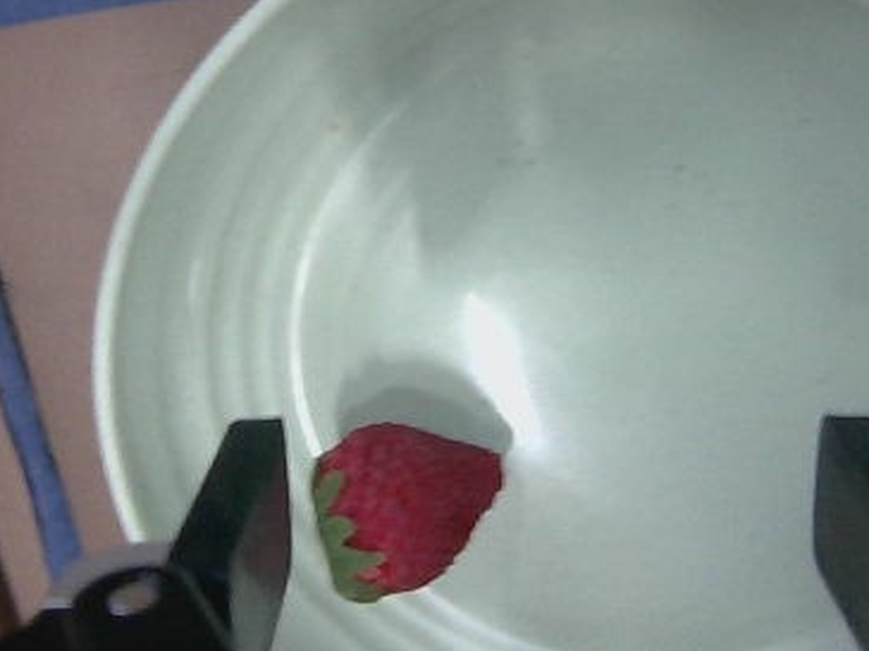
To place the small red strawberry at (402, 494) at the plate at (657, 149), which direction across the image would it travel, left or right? right
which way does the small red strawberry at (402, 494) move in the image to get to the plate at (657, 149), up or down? up
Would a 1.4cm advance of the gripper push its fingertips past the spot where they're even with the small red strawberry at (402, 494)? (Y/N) N.
